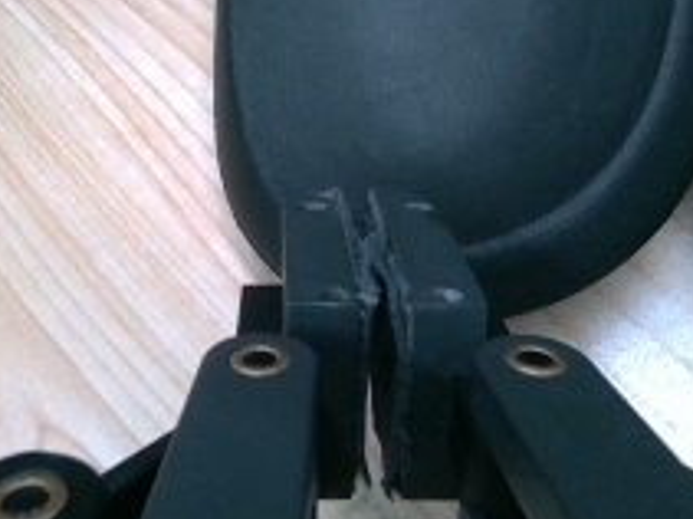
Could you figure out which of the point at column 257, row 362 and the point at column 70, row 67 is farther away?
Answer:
the point at column 70, row 67
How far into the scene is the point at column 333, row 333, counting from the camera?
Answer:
roughly 7.8 centimeters
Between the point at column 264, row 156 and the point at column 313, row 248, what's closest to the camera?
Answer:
the point at column 313, row 248
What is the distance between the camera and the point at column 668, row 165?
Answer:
roughly 10.8 centimeters
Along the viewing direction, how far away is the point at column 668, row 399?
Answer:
roughly 11.7 centimeters
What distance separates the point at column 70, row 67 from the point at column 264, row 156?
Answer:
roughly 9.0 centimeters
